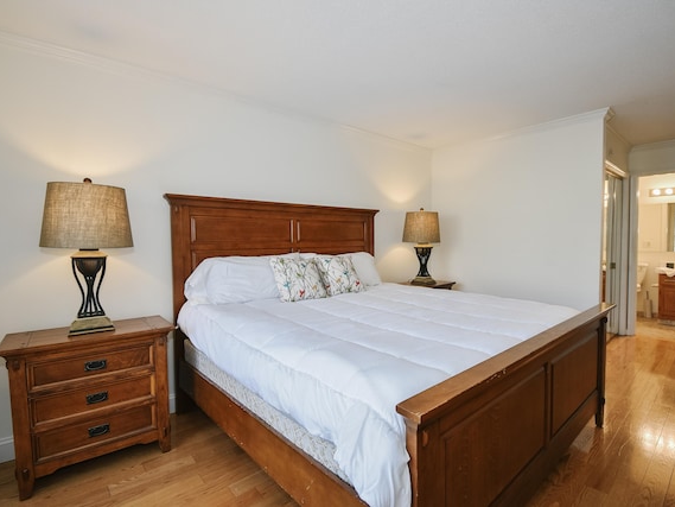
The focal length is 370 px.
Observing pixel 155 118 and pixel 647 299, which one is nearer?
pixel 155 118

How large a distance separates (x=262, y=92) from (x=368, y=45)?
1.04 metres

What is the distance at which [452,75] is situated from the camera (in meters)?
2.56

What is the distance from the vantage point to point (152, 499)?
5.89 feet

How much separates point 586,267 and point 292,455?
3.20 metres

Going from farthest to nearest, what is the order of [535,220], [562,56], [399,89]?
1. [535,220]
2. [399,89]
3. [562,56]

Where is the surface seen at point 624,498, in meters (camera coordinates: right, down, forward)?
(1.35, 1.15, 1.70)

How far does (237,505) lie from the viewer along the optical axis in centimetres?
174

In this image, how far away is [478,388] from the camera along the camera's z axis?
1.19m

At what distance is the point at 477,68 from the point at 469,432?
226 centimetres

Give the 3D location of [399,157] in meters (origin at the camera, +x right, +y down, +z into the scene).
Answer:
(0.72, -1.11, 4.28)

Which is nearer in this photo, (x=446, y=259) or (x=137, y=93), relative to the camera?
(x=137, y=93)

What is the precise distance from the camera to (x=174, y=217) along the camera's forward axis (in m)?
2.66

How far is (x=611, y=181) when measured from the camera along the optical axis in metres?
4.41

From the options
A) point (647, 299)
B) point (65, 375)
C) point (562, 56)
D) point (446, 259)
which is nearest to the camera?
point (65, 375)

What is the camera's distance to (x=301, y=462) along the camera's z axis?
1.44 m

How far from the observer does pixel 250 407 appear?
179 centimetres

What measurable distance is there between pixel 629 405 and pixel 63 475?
11.9 feet

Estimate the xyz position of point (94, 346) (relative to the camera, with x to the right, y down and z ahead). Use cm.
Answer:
(-126, 48, 197)

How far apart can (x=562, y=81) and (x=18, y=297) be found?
12.4 feet

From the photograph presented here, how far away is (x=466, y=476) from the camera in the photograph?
4.07 ft

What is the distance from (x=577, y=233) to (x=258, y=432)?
10.8 ft

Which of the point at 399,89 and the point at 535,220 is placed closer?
the point at 399,89
